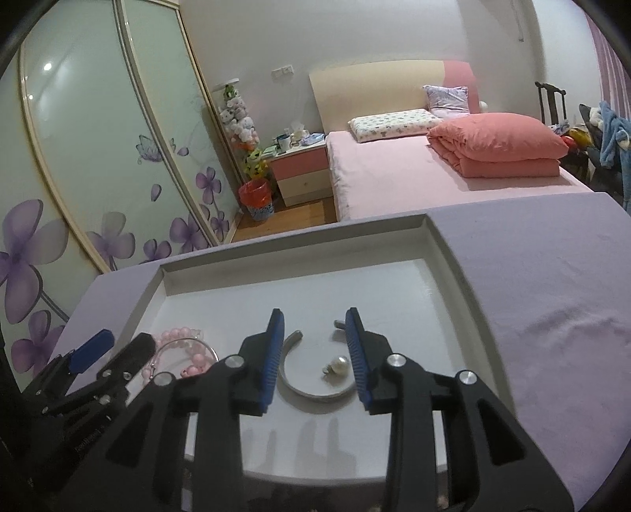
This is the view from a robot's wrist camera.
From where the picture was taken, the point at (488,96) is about 1.47 m away.
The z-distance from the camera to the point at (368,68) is 1.47 m.
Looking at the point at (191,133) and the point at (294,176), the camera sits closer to the point at (191,133).
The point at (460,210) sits 0.26 m from the camera.
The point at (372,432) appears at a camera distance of 0.12 m.
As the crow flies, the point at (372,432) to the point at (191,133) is 1.89 m.
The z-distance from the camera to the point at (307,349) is 0.18 m.
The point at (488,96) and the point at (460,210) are 2.41 m apart.
